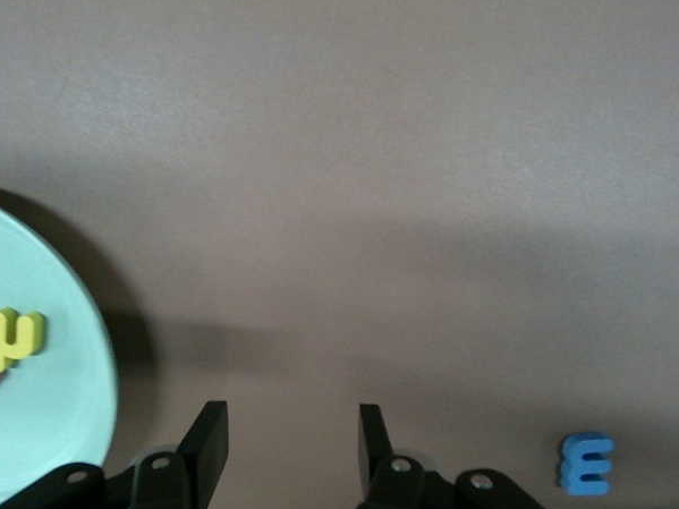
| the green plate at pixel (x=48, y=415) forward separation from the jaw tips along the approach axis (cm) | 8 |
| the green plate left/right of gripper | left |
